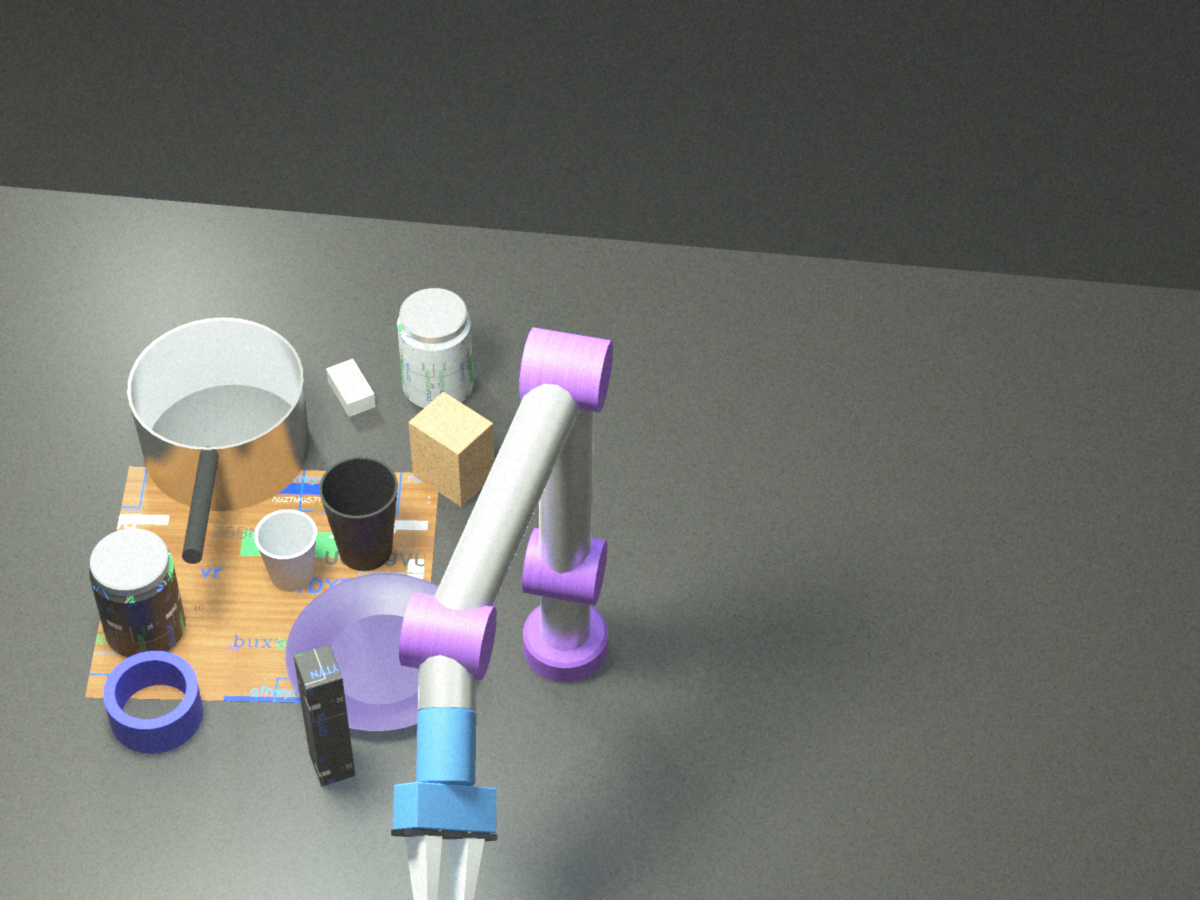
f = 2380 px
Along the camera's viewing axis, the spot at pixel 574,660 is 2.6 m out.
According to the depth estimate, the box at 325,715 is 2.4 m from the camera.
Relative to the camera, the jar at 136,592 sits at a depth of 2.5 m.
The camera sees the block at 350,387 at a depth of 2.8 m.
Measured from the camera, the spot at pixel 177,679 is 2.6 m away.
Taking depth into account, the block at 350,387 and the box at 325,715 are 0.5 m apart.
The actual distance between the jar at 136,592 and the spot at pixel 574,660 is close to 0.5 m.
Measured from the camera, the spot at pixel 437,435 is 2.7 m away.
